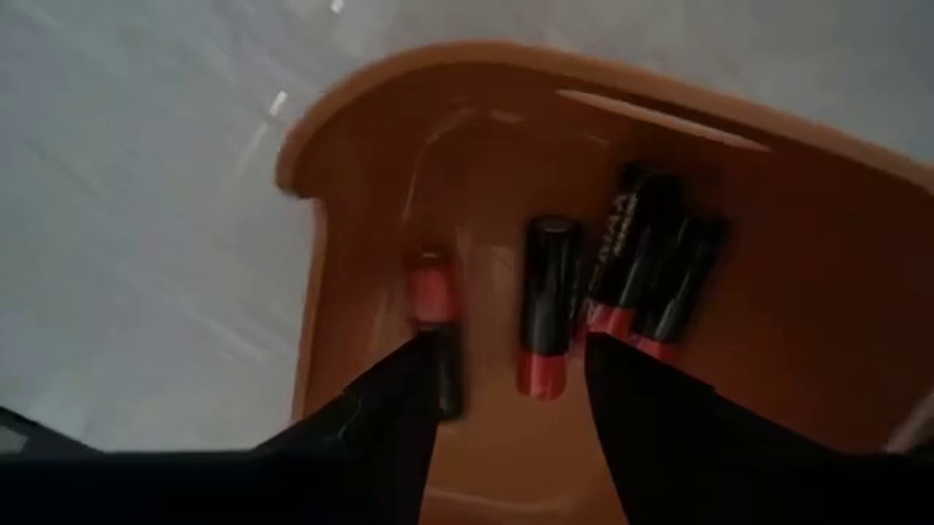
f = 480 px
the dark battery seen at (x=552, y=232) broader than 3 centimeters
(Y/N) N
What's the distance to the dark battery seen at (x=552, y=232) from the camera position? Seen from the camera, the dark battery seen at (x=552, y=232) lies at a depth of 4.8 inches.
